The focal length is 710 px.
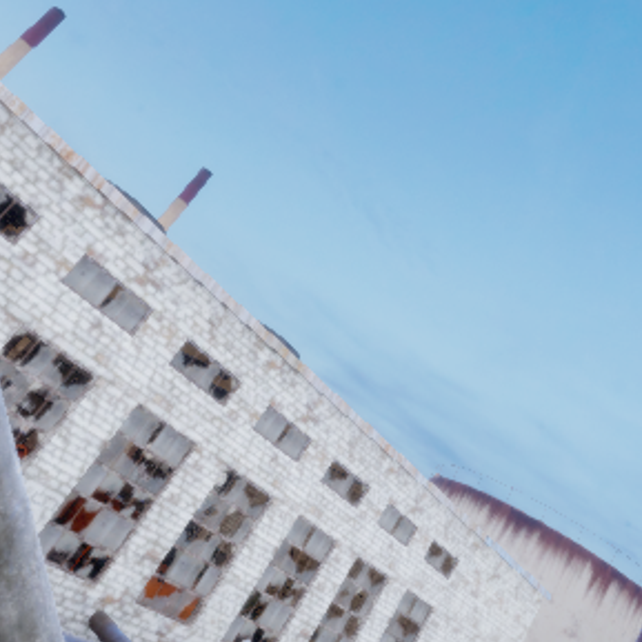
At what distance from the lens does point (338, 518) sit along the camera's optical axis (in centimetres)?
3073

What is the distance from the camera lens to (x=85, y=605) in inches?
949

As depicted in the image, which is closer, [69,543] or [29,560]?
[29,560]

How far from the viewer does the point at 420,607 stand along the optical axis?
37481 mm

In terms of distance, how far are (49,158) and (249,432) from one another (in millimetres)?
11774

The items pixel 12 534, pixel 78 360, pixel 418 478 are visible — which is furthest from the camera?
pixel 418 478

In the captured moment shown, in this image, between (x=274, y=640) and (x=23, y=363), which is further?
(x=23, y=363)

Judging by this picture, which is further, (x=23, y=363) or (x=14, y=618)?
(x=23, y=363)

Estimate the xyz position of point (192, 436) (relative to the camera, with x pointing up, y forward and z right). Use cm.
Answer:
(-375, 2517, -417)

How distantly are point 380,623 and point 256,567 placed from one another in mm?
8930

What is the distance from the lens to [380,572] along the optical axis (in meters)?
33.5

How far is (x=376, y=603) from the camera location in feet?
110

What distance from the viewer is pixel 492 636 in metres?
40.9

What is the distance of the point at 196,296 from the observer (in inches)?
946

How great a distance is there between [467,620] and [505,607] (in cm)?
358

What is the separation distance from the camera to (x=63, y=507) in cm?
3810

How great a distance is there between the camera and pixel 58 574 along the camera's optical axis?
23278mm

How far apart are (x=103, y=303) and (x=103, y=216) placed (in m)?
21.1

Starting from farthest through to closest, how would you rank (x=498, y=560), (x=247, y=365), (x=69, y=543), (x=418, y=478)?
(x=498, y=560) → (x=69, y=543) → (x=418, y=478) → (x=247, y=365)

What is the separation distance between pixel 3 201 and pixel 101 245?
45.7ft

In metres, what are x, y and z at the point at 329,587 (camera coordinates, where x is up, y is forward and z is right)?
(-11.01, 31.27, 0.61)

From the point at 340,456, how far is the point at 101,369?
1132 cm

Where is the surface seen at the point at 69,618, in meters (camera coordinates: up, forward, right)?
(-8.96, 23.87, -7.48)
